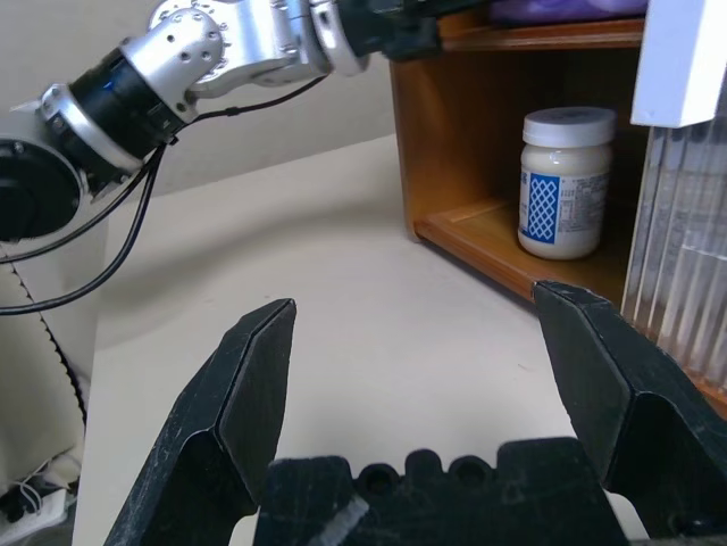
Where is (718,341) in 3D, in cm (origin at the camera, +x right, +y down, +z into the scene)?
(14.0, 2.7, 17.1)

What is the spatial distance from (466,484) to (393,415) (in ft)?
0.481

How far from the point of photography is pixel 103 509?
177 millimetres

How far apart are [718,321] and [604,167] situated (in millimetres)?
110

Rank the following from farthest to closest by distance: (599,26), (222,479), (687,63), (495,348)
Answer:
1. (495,348)
2. (599,26)
3. (687,63)
4. (222,479)

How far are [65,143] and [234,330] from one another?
0.760ft

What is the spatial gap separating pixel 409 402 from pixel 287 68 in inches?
8.05

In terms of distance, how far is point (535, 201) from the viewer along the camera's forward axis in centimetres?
26.8

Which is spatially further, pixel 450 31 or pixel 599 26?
pixel 450 31

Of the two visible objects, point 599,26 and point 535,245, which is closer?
point 599,26

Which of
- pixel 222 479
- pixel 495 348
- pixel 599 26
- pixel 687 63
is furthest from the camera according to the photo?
pixel 495 348

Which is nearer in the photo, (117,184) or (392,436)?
(392,436)

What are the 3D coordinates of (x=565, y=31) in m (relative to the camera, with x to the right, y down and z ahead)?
(0.098, -0.114, 0.208)

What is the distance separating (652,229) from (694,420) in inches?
5.89

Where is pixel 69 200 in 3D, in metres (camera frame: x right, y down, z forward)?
(-0.171, -0.042, 0.259)

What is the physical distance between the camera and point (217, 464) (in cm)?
6.8

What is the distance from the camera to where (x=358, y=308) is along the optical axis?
0.290 m

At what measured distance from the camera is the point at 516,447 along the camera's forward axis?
64 mm

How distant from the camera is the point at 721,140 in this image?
0.153 metres

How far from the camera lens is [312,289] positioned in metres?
0.320

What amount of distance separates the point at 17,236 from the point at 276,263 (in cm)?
17.1

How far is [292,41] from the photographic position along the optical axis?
257 mm

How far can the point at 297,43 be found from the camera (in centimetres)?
25.8
